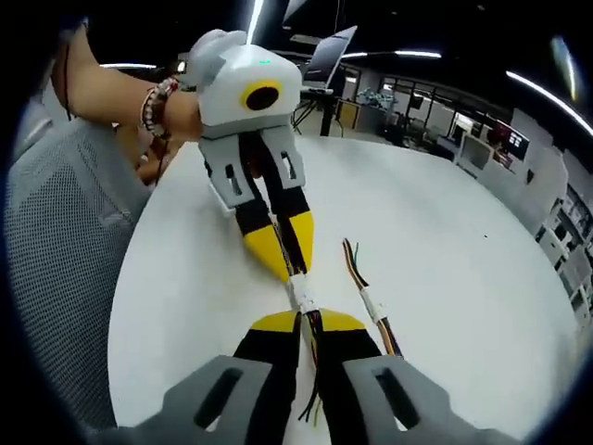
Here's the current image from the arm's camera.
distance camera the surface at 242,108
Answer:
11.1 centimeters.
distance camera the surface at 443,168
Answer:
62.5 centimeters.
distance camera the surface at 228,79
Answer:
9.0 centimeters.
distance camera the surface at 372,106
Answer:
436.5 centimeters.
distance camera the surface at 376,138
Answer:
421.8 centimeters.
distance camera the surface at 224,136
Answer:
13.8 centimeters.
